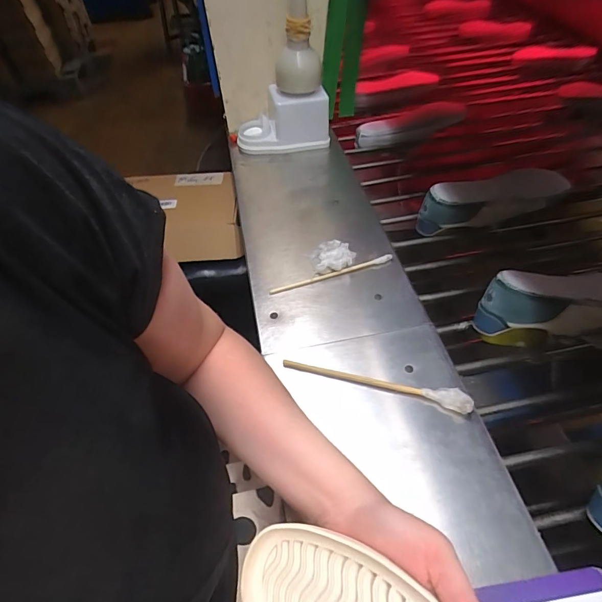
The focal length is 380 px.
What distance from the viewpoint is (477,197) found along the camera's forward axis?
663 millimetres

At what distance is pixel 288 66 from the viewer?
27.12 inches

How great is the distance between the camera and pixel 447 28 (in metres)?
1.358

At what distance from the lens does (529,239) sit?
0.748 m

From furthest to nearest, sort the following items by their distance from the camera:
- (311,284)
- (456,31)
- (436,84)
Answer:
(456,31), (436,84), (311,284)

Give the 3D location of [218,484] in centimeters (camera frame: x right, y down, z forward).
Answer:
(-5.0, 11.2, 23.5)

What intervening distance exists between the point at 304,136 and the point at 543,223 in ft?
1.603

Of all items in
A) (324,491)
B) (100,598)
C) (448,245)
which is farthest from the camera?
(448,245)

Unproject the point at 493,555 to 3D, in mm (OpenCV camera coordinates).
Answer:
(181, 239, 362)

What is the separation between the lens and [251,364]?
370 mm

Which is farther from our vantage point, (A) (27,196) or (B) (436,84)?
(B) (436,84)

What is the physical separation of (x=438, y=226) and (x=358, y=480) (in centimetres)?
51.1

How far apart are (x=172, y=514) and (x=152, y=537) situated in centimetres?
1.6

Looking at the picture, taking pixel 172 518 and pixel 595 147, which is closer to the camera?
pixel 172 518

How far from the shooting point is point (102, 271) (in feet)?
0.639

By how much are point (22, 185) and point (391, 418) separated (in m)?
0.408

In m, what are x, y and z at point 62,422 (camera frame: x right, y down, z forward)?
(-0.103, 0.053, 0.167)

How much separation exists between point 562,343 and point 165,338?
539 millimetres

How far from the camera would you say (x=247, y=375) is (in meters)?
0.358

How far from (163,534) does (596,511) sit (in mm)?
429

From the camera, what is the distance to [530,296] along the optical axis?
48.8cm

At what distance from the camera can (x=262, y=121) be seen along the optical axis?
2.599 feet

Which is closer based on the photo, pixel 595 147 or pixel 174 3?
pixel 595 147
